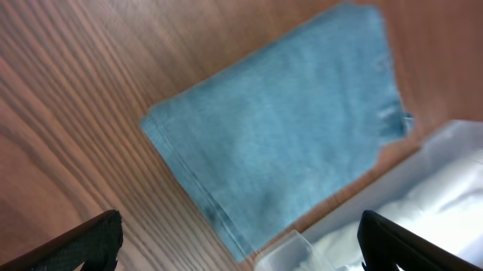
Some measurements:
how far ahead of the gripper tips is the container at [456, 140] along its axis
Give it in centimeters. Just the number.
Answer:
23.2
From fingertips to the denim at [274, 132], what's the distance (centimeters)? Just the number.
Answer:
12.5
left/right distance from the fingertips to the container at [456, 140]
Give it in centimeters. Just the number. Use signs: + is right.
Answer:
30.1
